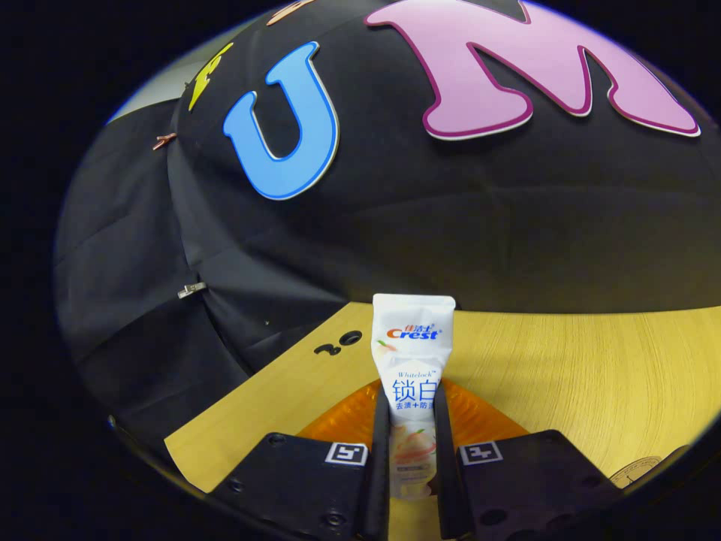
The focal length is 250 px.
**Pixel x=532, y=315 vs the toothpaste at x=411, y=360: is the first one nearer the camera? Answer yes or no.**
no

**With pixel x=586, y=191 as zero, what's the depth of pixel x=498, y=343? Give it in meters.**
approx. 0.132 m

**Which of pixel x=547, y=258 or pixel x=480, y=343 is the shorter distance from the camera?**
pixel x=547, y=258

**Let me know the depth of pixel x=398, y=232. Give it in meters.**
approx. 0.366 m

